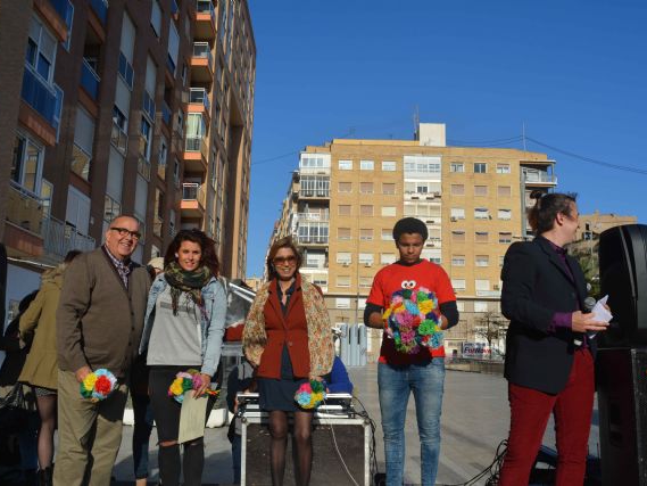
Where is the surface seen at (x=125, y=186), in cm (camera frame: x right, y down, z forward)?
(-793, -228, 2401)

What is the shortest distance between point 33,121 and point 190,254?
1389 centimetres

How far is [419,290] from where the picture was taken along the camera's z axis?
439 centimetres

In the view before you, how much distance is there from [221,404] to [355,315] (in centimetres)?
5701

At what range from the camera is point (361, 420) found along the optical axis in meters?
4.65

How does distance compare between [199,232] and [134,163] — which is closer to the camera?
[199,232]

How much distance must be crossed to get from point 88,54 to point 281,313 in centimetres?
2067

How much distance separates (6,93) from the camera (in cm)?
1438

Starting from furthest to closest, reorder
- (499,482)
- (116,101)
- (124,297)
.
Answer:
(116,101) → (124,297) → (499,482)

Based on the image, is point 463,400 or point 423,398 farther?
point 463,400

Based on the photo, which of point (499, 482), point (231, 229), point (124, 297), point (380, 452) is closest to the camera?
point (499, 482)

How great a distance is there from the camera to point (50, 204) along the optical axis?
18.0 meters

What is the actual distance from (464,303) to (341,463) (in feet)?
212

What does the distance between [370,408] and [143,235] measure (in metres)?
16.2

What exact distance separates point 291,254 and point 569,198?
1.98 m

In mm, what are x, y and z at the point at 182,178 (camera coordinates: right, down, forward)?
(-7826, -3597, 33306)

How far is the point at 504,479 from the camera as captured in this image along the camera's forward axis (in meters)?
3.60

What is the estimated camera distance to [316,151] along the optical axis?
73.4m

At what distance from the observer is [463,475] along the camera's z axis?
6397mm

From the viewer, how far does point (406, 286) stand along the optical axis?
15.1 feet

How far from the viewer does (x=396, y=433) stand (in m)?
4.48

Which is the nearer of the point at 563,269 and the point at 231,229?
the point at 563,269

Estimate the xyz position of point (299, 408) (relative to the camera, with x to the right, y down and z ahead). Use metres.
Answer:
(-0.17, 1.17, 4.29)
